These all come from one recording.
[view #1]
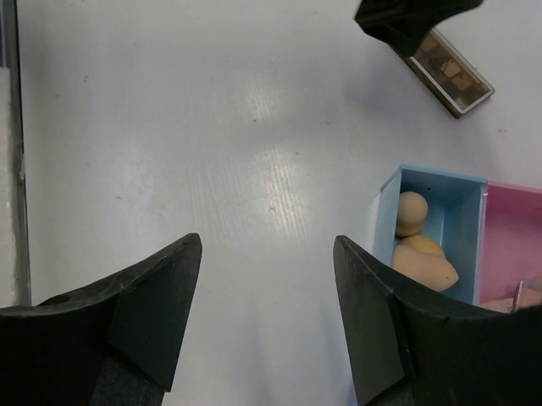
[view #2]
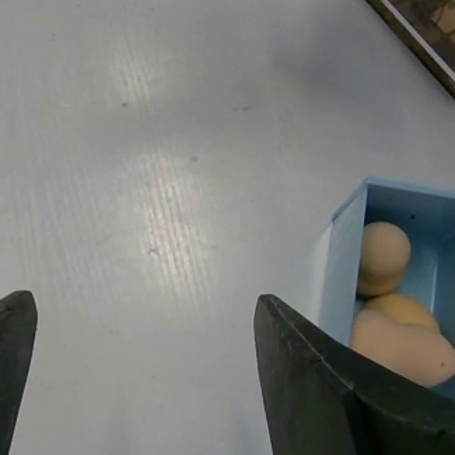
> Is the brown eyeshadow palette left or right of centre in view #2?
right
